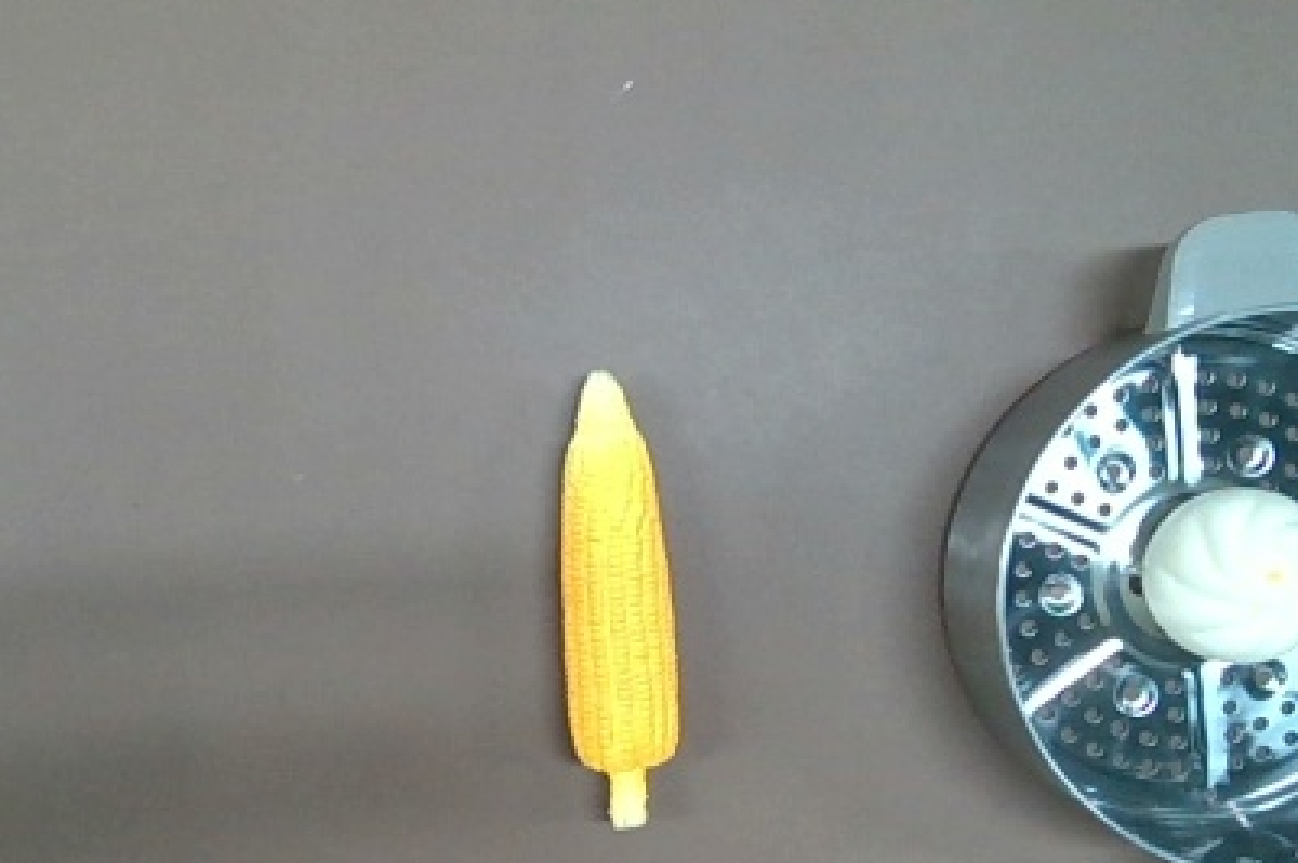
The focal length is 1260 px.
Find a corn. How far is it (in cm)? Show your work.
Location: (618, 582)
Opposite edges: (601, 374), (631, 827)
Span in pixels = sqrt((631 - 601)**2 + (827 - 374)**2) = 454 px
Actual span ~ 20.5 cm
Depth = focal length * actual span / span in pixels = 1260 * 20.5 / 454 = 56.9 cm
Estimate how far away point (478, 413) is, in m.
0.587
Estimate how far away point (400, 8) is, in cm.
56.8
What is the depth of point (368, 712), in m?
0.605
